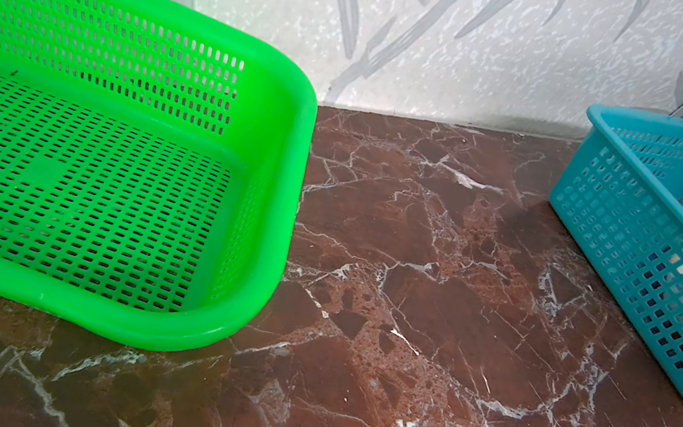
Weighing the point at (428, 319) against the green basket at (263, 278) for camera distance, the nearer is the green basket at (263, 278).
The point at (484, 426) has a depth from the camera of 321 millimeters.
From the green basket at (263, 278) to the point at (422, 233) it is 260 millimeters.
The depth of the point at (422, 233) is 429 millimeters.
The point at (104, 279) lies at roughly 245 millimeters from the camera.
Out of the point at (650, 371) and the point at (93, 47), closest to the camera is the point at (93, 47).
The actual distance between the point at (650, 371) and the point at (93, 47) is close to 594 millimeters.
